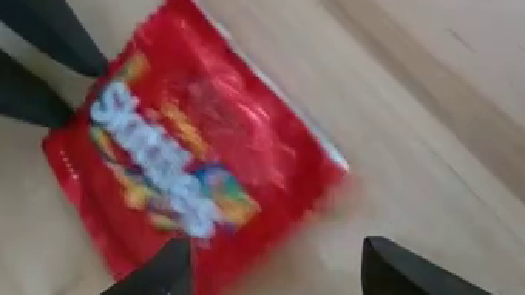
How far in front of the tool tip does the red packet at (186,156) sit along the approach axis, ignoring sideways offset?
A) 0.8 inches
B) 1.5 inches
B
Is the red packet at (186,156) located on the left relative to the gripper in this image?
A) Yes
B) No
A
